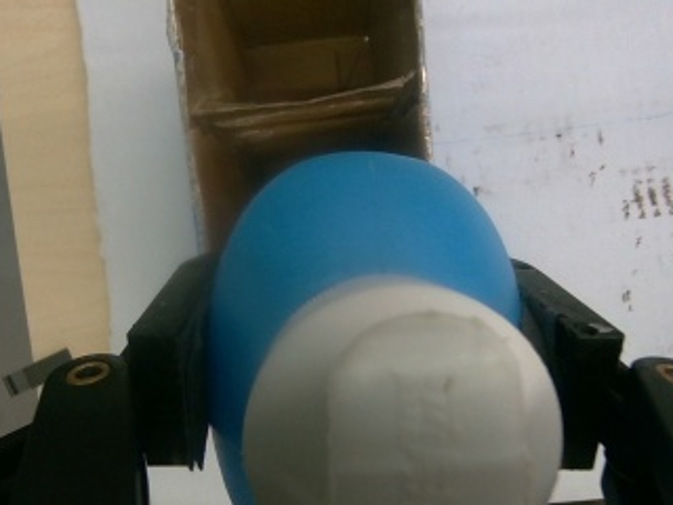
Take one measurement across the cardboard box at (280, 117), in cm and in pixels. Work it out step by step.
Actual size ≈ 10.4 cm
Edges: (185, 125), (426, 106)
Size in pixels = √((426 - 185)² + (125 - 106)²) = 242 px
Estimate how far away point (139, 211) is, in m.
0.368
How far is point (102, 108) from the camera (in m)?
0.365
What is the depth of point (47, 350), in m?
0.389
